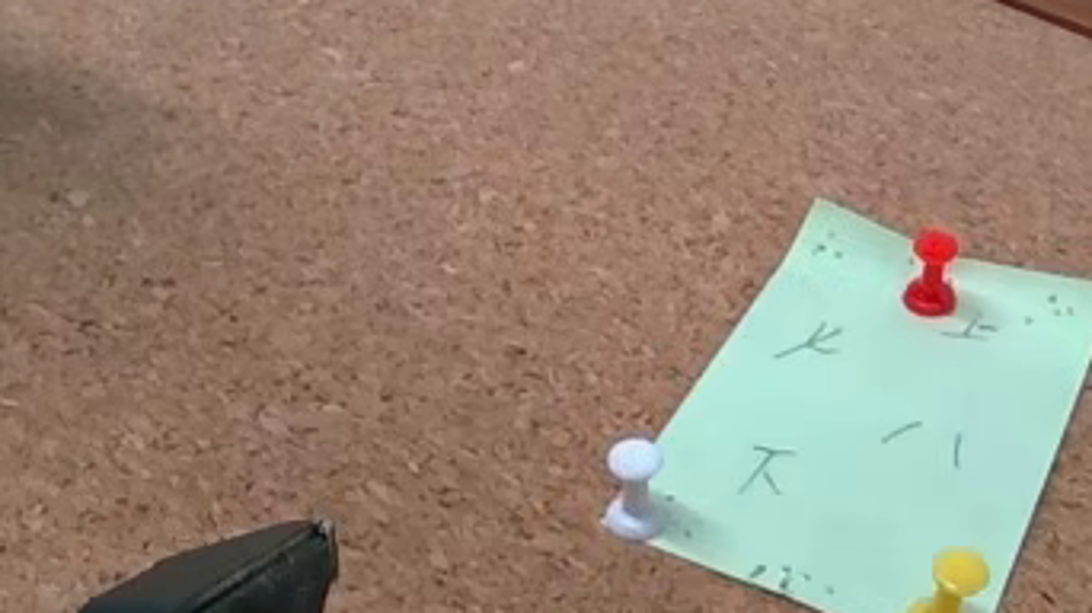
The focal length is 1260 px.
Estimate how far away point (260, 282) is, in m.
0.196
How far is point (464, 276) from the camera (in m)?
0.199
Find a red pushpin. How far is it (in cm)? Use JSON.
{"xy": [930, 298], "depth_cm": 19.9}
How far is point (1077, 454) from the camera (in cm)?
17.7
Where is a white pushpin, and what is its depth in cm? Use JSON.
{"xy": [633, 461], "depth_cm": 15.7}
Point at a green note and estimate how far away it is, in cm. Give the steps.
Location: (860, 435)
Edge pixels: (717, 359), (1043, 483)
Apparent span = sqrt((1043 - 717)**2 + (483 - 359)**2) = 349 px
True span ~ 5.0 cm
Depth = focal length * true span / apparent span = 1260 * 5.0 / 349 = 18.1 cm
